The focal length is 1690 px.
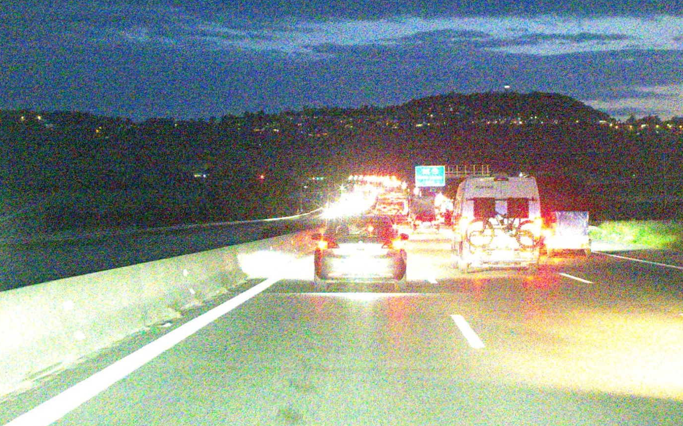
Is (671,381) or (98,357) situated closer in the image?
(671,381)

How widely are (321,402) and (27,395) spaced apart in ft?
8.01

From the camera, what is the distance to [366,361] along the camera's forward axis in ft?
55.9

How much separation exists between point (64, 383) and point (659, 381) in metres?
5.27

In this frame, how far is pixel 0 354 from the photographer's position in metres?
13.9

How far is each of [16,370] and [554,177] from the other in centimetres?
2830

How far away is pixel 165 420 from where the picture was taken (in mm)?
12340

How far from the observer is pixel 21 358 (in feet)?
47.7

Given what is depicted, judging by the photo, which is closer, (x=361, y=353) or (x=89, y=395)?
(x=89, y=395)

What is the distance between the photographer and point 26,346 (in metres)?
14.8

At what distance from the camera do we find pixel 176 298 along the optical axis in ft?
80.3

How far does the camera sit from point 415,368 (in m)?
16.4

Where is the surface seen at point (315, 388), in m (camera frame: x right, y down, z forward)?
(-0.22, 1.50, 14.48)

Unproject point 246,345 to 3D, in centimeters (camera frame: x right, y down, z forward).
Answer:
(-107, 148, 1897)

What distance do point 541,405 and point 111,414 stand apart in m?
3.41

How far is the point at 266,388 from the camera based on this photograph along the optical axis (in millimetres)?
14397

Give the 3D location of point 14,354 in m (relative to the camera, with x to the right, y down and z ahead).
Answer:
(-2.77, 1.19, 14.36)

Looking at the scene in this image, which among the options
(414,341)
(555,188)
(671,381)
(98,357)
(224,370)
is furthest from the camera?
(555,188)

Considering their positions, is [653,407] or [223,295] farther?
[223,295]

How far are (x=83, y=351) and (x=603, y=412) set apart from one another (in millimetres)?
5980

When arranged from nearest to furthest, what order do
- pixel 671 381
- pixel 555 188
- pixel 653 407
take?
pixel 653 407 < pixel 671 381 < pixel 555 188

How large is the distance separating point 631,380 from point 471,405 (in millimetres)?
2670

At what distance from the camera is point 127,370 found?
16.0 m
